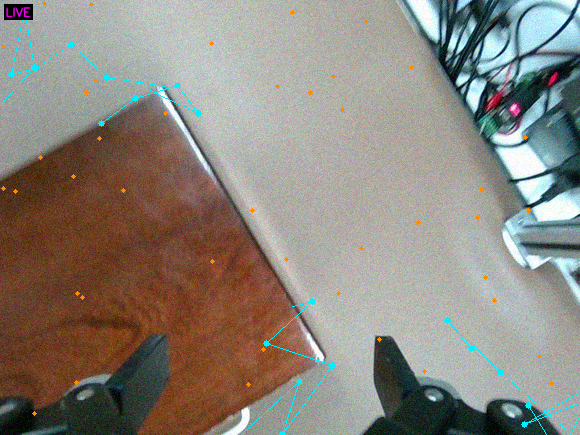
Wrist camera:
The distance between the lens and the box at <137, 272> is 27.5 centimeters.
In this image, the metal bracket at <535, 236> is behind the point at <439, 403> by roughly 37.3 centimeters.
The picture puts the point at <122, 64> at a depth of 49.4 centimeters.
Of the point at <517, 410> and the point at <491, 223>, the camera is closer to the point at <517, 410>.
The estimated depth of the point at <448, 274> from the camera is 50.1 centimeters.
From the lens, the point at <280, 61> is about 50.4 centimeters away.
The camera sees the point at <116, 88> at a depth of 49.2 centimeters.
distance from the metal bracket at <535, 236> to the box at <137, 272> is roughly 49.3 centimeters
